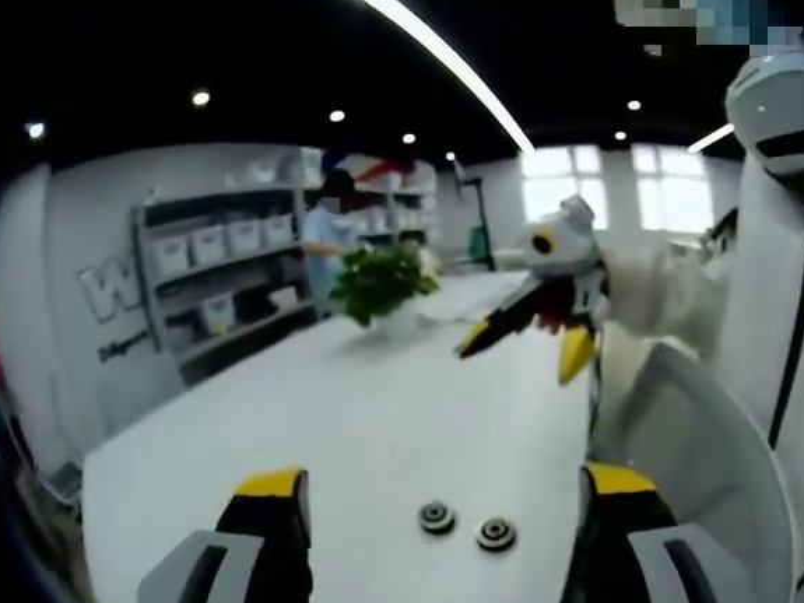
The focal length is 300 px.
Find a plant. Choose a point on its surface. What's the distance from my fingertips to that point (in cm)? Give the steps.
Where the fingertips would meet: at (447, 472), depth ≈ 11.6 cm
Plant: at (381, 279), depth ≈ 88.0 cm
Forward = object depth - fingertip depth = 88.0 - 11.6 = 76.4 cm
Right of the fingertips ≈ -17.9 cm
Down from the fingertips ≈ -22.2 cm
Distance = sqrt(forward^2 + right^2 + down^2) = sqrt(76.4^2 + (-17.9)^2 + (-22.2)^2) = 81.5 cm
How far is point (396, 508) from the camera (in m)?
0.34
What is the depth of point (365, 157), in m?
3.62
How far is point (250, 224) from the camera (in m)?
1.85
